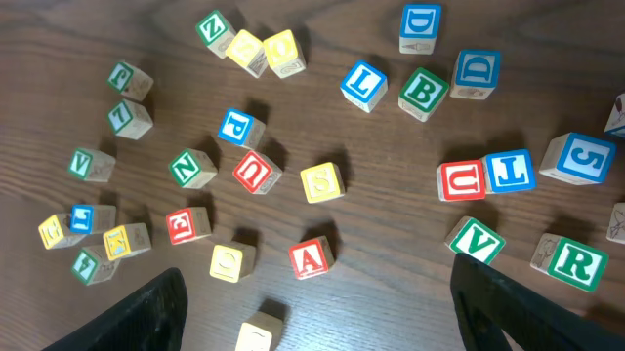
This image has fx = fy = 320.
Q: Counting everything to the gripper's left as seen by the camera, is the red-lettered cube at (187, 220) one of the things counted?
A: Yes
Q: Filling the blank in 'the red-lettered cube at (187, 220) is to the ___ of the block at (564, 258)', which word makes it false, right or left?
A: Right
